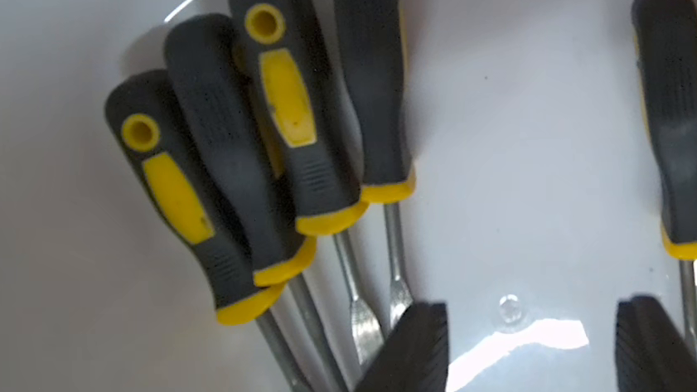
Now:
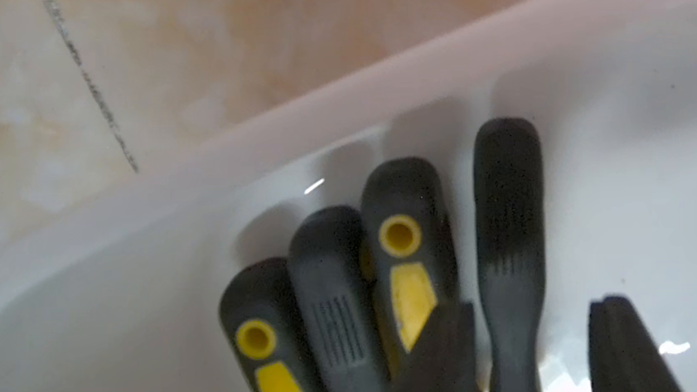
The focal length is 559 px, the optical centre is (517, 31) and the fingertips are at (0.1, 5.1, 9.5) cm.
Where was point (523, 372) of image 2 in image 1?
[388, 141]
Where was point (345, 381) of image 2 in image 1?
[224, 162]
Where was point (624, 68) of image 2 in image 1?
out of view
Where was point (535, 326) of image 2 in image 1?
[398, 104]
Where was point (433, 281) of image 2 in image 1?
[302, 69]
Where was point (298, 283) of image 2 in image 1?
[175, 75]
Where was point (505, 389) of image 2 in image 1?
[373, 159]
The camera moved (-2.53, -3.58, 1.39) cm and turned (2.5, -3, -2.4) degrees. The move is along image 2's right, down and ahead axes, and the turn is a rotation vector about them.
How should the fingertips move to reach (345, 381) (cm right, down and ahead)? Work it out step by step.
In image 1: (224, 162)
Lens distortion: small
Without the rotation = (224, 162) rotated by (-2.5, 3, 2.4) degrees = (252, 173)
Parallax in y = 173 - 381 = -208 px
Pixels from centre = 173 - 31 = 142 px
Depth = (focal length · move down - pixels from centre · move ahead) / parallax = (559 · (-3.58) - 142 · 1.39) / (-208) = (-2001.22 - 197.38) / (-208) = -2198.6 / (-208) = 10.6 cm
Right of the camera ≈ -3.3 cm
Down from the camera ≈ 6.2 cm
From the fingertips = (right, down, depth) - fingertips = (-3.3, 6.2, 10.6) - (0.1, 5.1, 9.5) = (-3.4, 1.1, 1.1) cm
Between the fingers? maybe
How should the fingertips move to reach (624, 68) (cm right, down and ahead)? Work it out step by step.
In image 1: out of view, so can't triangulate
Depth ≈ 12.4 cm
Right of the camera = (x - centre x) · depth / focal length = (624 - 517) · 12.4 / 559 = 2.4 cm
Down from the camera = (y - centre y) · depth / focal length = (68 - 31) · 12.4 / 559 = 0.8 cm
From the fingertips = (right, down, depth) - fingertips = (2.4, 0.8, 12.4) - (0.1, 5.1, 9.5) = (2.3, -4.3, 2.9) cm
Between the fingers? no
